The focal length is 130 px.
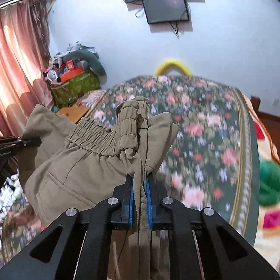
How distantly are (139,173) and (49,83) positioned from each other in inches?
78.10

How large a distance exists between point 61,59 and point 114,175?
1.87m

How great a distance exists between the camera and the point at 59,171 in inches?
6.17

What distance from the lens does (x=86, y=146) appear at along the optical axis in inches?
7.34

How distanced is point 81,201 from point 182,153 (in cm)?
28.9

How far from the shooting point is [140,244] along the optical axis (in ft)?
0.26

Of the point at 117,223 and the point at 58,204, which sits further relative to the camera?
the point at 58,204

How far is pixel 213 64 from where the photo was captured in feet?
3.29

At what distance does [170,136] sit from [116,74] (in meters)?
1.63

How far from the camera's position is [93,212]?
0.208 feet

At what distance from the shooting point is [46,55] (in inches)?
50.90

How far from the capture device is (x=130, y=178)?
10.5 centimetres

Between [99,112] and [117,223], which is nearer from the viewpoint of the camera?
[117,223]

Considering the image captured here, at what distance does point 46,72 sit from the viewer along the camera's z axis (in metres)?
1.33

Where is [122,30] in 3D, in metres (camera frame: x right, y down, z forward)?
(-0.186, -1.176, 1.064)

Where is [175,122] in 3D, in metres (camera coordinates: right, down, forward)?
(0.124, -0.062, 0.444)

